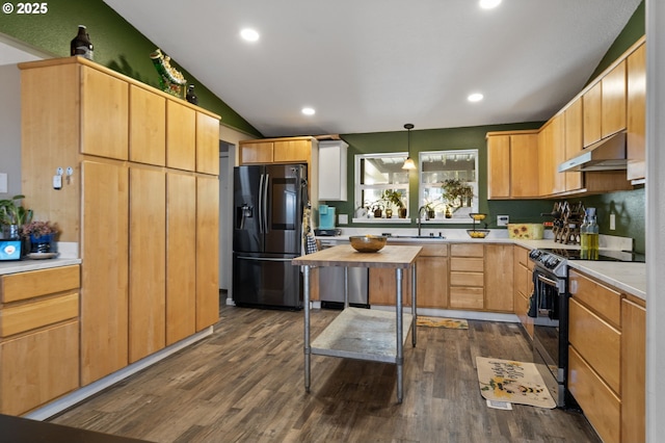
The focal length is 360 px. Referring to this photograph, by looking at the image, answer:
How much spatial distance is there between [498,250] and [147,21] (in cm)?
414

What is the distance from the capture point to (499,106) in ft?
13.9

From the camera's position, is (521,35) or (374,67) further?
(374,67)

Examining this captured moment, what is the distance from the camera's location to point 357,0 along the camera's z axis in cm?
280

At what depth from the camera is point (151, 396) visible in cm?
236

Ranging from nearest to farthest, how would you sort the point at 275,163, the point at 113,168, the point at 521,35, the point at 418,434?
the point at 418,434 → the point at 113,168 → the point at 521,35 → the point at 275,163

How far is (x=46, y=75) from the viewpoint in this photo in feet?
7.59

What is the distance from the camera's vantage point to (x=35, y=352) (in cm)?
201

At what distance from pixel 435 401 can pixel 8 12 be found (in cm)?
371

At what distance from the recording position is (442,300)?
13.8ft

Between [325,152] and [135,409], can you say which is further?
[325,152]

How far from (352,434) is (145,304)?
1787 mm

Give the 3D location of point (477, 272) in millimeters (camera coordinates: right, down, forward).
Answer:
(1645, 584, 4113)

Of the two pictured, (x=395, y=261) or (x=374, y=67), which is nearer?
(x=395, y=261)

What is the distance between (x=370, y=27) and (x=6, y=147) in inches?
111

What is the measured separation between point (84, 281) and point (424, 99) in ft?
12.2

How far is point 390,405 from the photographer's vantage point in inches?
89.3

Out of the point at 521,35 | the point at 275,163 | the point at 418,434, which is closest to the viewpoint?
the point at 418,434

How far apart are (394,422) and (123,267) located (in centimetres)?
207

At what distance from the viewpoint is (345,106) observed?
4.48 metres

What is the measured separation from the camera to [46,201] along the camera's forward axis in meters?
2.33

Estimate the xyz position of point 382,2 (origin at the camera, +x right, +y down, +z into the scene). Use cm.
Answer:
(39, -169, 280)

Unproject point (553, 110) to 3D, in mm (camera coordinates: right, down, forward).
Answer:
(2618, -1312, 4297)
